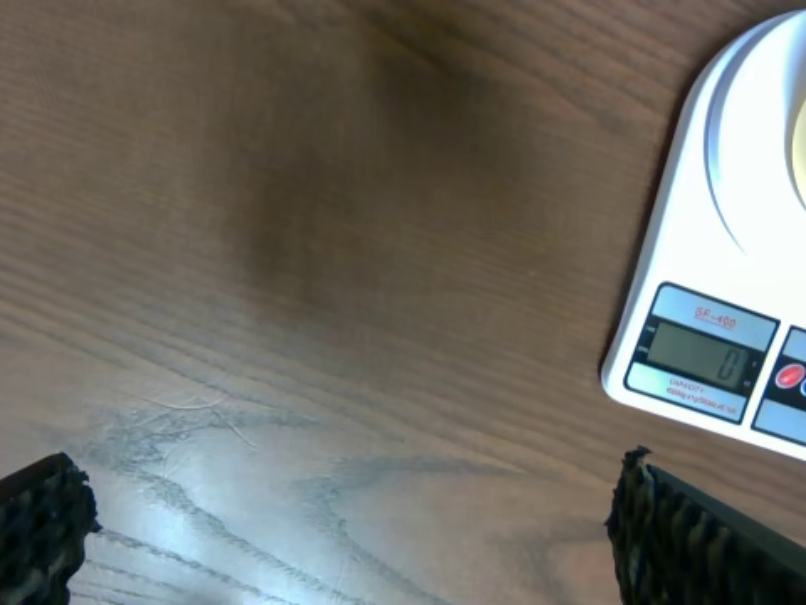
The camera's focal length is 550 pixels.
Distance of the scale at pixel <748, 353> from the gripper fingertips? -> approx 258 mm
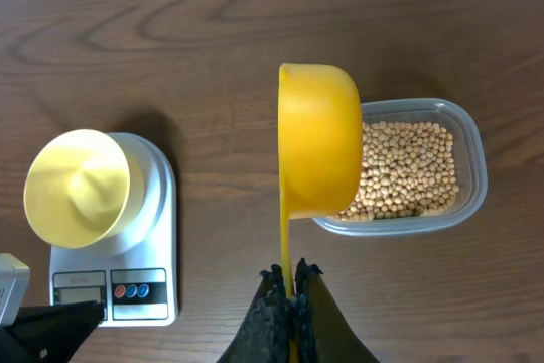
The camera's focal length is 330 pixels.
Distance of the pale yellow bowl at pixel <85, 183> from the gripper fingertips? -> approx 353 mm
